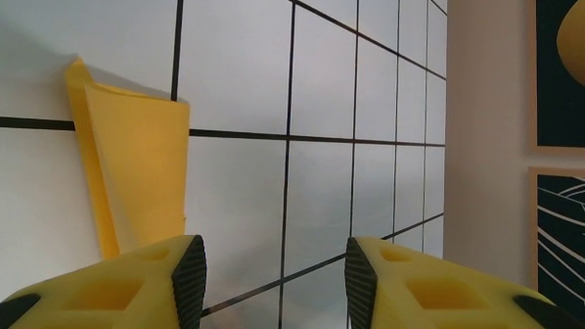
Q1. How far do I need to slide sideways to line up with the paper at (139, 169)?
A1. left by 0.064 m

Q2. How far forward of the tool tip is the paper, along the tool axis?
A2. 0.082 m

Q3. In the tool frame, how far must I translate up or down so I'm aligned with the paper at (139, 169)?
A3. down by 0.033 m

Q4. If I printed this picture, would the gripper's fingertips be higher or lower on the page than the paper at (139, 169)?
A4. lower

